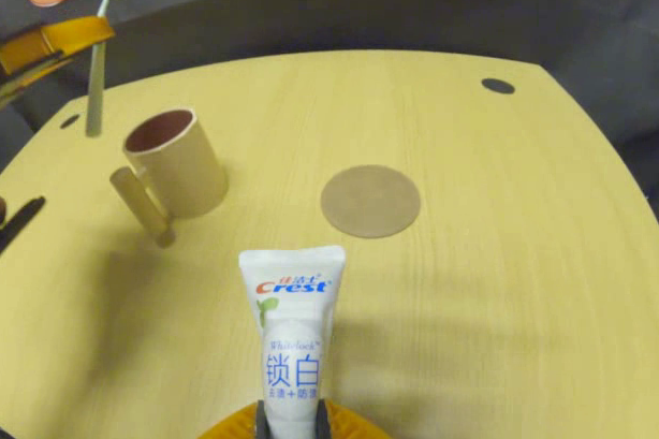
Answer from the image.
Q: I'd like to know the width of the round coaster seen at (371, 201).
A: ~91 millimeters
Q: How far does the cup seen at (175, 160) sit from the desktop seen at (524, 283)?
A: ~304 millimeters
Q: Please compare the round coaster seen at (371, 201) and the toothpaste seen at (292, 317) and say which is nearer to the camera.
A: The toothpaste
